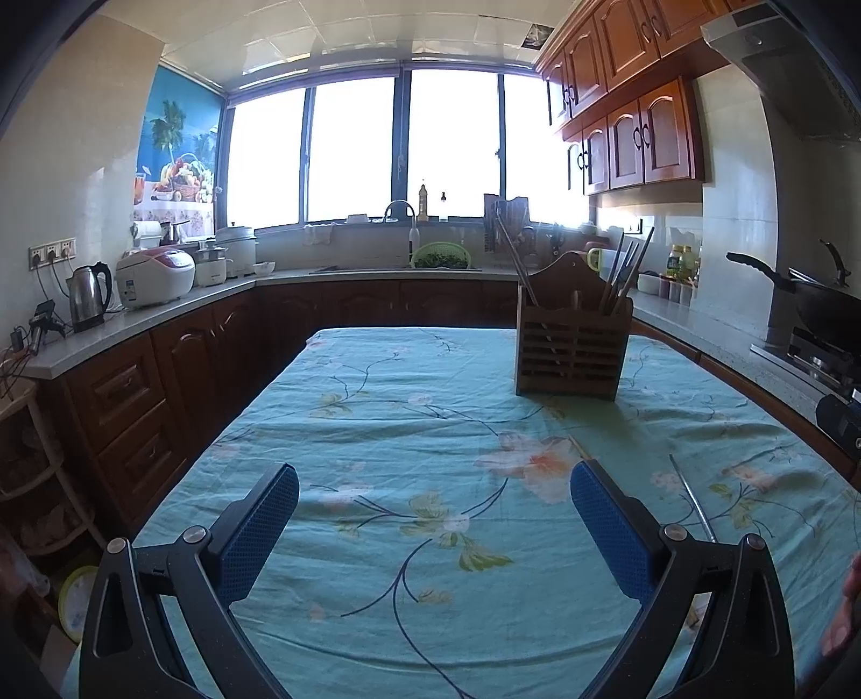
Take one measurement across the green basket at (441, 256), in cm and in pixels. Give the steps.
Real size ≈ 30.5 cm
Edges: (413, 255), (470, 255)
Size in pixels = 470 - 413 = 57 px
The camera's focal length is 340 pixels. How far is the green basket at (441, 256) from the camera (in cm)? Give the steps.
Depth = focal length · real size / size in pixels = 340 · 30.5 / 57 = 181.9 cm
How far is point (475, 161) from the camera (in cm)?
195.4
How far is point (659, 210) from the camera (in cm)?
134.2
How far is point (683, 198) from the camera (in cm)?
106.4
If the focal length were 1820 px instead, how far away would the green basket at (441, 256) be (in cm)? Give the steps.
Depth = focal length · real size / size in pixels = 1820 · 30.5 / 57 = 973.9 cm
